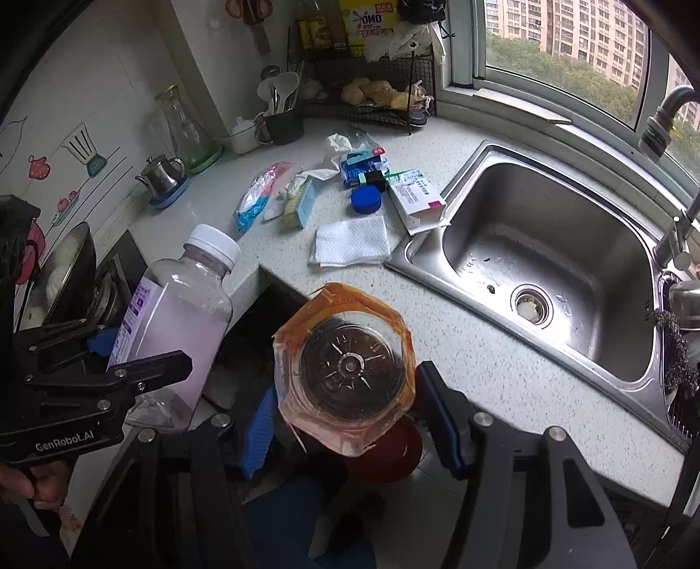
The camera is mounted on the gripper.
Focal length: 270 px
Depth to the sink at <547, 263>, please. (Unit: cm) No need to be exact. Don't use digits. -> Fifty-one centimetres.
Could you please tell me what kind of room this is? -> A kitchen.
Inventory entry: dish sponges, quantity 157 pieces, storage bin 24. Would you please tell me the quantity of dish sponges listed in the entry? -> The entry lists 157 pieces.
What's the z-distance of pixel <198, 209> from the camera, in cm? No need to be exact. Don't use digits. -> Forty-nine centimetres.
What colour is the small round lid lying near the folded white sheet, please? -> The small round lid is blue.
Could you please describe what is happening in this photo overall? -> Black grippers are holding a clear plastic bottle with a white cap and an orange-tinted, many-sided container above a kitchen floor. Behind them is a speckled counter with a metal sink, a folded white cloth or paper towel, and various packages and utensils. Tall buildings and trees can be seen through the window.
